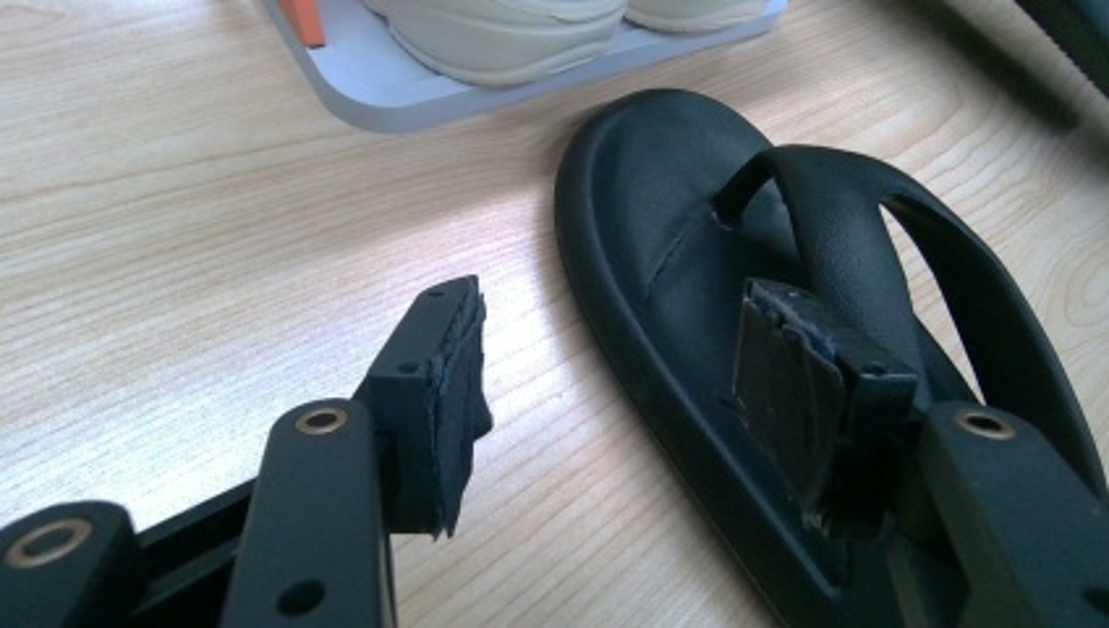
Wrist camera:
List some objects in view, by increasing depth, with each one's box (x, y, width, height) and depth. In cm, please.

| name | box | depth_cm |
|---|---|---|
| gray plastic tray | [264, 0, 523, 133] | 18.7 |
| black flip-flop sandal | [554, 92, 552, 533] | 19.4 |

